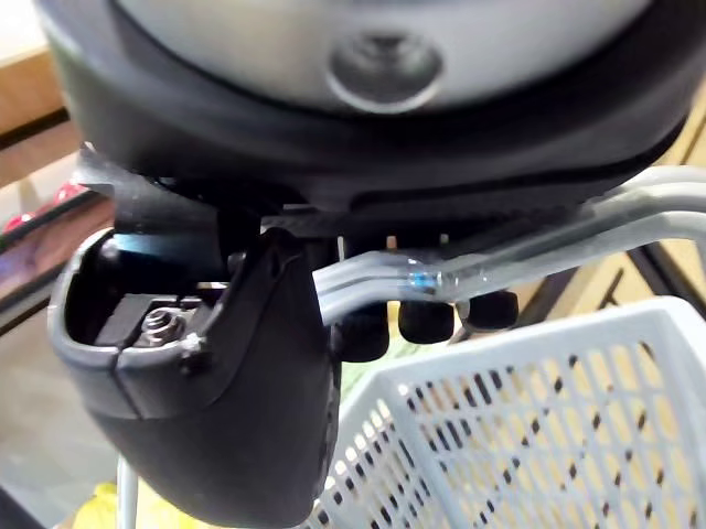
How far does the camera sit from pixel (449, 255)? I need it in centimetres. 9.4
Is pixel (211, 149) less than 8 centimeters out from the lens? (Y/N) Y
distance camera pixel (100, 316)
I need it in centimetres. 6.4
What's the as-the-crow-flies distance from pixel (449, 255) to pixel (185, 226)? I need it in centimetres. 6.6
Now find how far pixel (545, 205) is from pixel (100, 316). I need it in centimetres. 9.0
